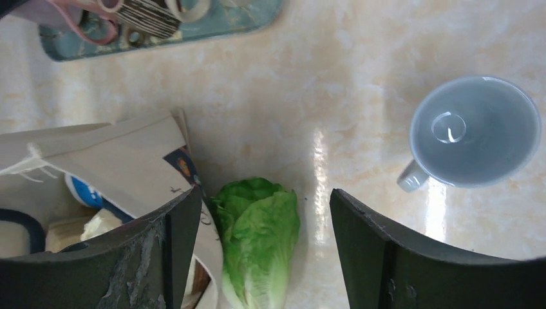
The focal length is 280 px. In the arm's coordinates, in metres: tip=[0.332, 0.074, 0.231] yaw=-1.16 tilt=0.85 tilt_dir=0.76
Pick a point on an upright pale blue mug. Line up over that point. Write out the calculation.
Upright pale blue mug: pixel (473, 132)
Where the gripper would land: (331, 159)
Error right in the image: about 0.141 m
Error up in the image: about 0.034 m
Image right, in the arm's axes = (cos(yaw), sin(yaw)) = (cos(-1.16), sin(-1.16)) = (0.399, -0.917)
Image up, in the arm's axes = (-sin(yaw), cos(yaw)) = (0.917, 0.399)
Move = error right * image right + error up * image up = 0.141 * (0.399, -0.917) + 0.034 * (0.917, 0.399) = (0.087, -0.116) m
Target = tip + move = (0.332, 0.074) + (0.087, -0.116) = (0.419, -0.042) m
Distance to move = sqrt(0.087^2 + (-0.116)^2) = 0.145 m
Lined up before moving (within 0.02 m)? 0.145 >= 0.02, so no
